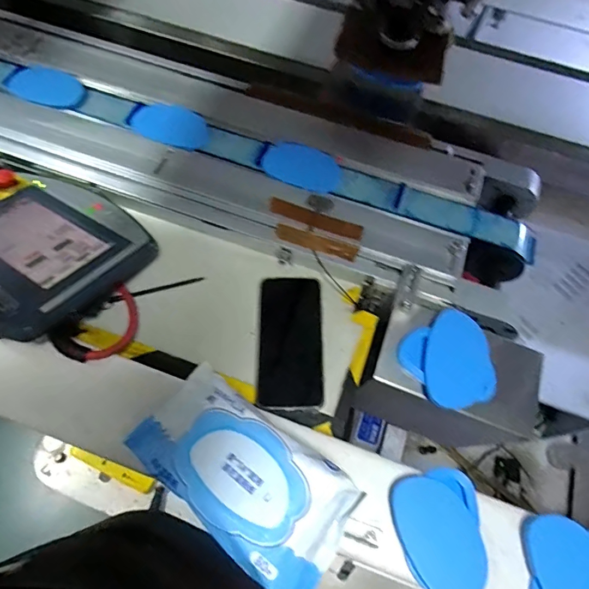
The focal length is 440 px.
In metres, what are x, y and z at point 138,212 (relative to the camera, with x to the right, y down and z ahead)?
(-0.205, -0.108, 0.571)

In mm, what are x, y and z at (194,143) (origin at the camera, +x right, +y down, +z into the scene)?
(-139, -210, 606)

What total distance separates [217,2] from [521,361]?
80.2 cm

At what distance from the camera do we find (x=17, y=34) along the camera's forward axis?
26.71 inches

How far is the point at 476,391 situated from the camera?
1.533 ft

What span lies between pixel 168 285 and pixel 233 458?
263 millimetres

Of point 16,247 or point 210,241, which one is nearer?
point 16,247

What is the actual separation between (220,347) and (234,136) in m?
0.305

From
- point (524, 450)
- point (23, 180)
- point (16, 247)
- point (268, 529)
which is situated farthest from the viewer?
point (524, 450)

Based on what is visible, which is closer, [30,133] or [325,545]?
[325,545]

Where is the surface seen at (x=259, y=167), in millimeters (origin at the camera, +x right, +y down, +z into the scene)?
(-47, -171, 589)

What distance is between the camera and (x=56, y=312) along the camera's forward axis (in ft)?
1.433

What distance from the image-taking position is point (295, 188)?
580mm

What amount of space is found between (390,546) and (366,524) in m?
0.029

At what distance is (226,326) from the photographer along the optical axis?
54.1 cm

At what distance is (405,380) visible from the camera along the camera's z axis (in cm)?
47.9

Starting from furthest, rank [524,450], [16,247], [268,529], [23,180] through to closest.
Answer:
[524,450] → [23,180] → [16,247] → [268,529]

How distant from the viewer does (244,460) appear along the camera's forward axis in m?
0.372

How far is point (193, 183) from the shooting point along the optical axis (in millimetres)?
586

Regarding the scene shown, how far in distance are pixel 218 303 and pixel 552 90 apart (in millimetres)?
757

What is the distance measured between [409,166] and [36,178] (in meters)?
0.499

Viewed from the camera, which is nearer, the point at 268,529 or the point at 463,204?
the point at 268,529

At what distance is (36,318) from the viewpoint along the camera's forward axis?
0.428 meters
